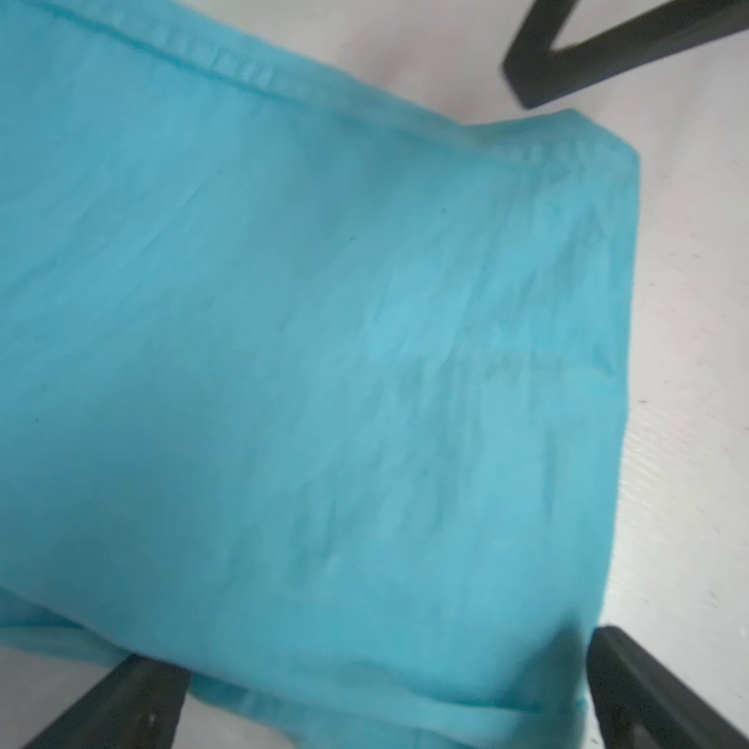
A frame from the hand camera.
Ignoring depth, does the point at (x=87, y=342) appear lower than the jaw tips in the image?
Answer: No.
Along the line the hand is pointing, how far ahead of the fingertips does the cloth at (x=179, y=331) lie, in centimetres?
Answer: About 4.6 centimetres.
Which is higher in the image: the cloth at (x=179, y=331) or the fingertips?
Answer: The cloth at (x=179, y=331) is higher in the image.
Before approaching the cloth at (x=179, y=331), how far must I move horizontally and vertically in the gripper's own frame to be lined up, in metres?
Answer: It's 0.048 metres to the left and 0.050 metres up in the gripper's frame.
